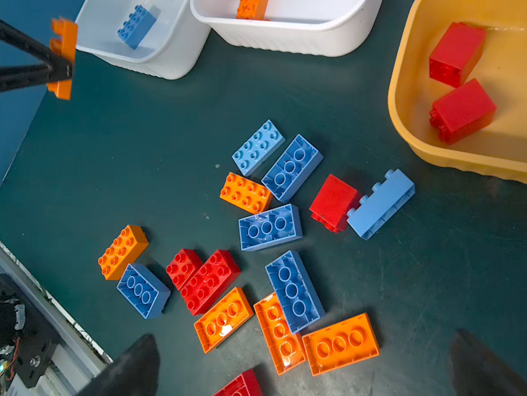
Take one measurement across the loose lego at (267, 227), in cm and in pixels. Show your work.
Real size ≈ 7.2 cm
Opposite edges: (239, 236), (300, 219)
Apparent size = √((300 - 239)² + (236 - 219)²) = 63 px
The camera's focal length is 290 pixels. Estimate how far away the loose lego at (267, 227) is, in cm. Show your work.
Depth = focal length × real size / apparent size = 290 × 7.2 / 63 = 33.1 cm
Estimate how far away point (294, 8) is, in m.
0.395
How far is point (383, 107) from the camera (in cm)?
31.7
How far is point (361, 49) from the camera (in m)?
0.344
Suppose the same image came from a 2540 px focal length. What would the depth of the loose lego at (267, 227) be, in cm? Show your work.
Depth = focal length × real size / apparent size = 2540 × 7.2 / 63 = 290.3 cm
